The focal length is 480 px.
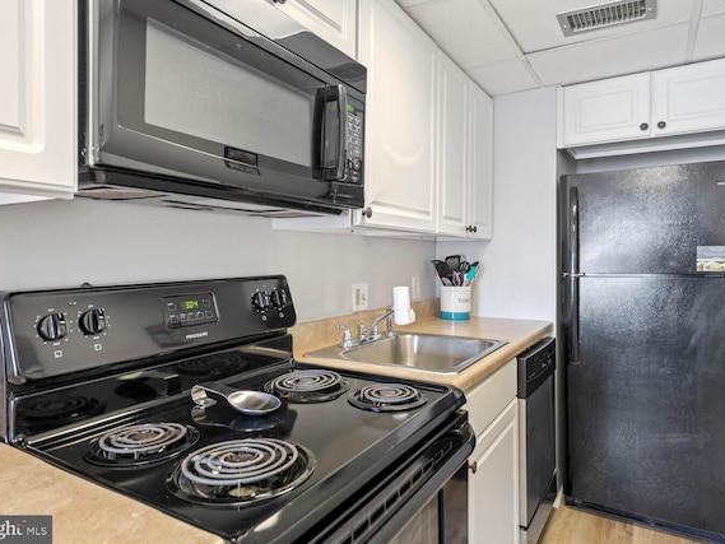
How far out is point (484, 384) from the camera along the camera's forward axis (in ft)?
4.98

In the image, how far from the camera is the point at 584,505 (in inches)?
95.4

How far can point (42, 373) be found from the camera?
2.98ft

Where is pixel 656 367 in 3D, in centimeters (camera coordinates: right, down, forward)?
(134, 43, 216)

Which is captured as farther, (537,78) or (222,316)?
(537,78)

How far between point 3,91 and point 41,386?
1.76ft

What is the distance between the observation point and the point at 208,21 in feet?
3.00

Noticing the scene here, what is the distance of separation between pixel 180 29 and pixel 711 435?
247cm

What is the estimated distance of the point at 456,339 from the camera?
2.00 m

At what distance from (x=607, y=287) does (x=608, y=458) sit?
812mm

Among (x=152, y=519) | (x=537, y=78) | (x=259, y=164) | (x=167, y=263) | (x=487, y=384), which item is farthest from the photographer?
(x=537, y=78)

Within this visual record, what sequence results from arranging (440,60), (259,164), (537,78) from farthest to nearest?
(537,78) → (440,60) → (259,164)

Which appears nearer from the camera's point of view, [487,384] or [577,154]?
[487,384]

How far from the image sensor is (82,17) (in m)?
0.77

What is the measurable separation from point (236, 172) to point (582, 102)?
2113mm

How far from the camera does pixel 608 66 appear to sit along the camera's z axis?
7.38 feet

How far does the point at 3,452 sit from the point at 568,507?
97.5 inches

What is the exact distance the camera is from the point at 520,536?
6.06 ft

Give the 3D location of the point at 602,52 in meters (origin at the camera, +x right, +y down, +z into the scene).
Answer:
(1.06, -0.97, 2.10)

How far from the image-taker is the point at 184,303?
3.96ft

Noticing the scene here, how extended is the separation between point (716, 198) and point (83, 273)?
2.35m

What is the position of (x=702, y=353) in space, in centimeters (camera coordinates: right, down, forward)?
(148, 35, 207)

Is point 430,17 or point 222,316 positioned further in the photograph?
point 430,17
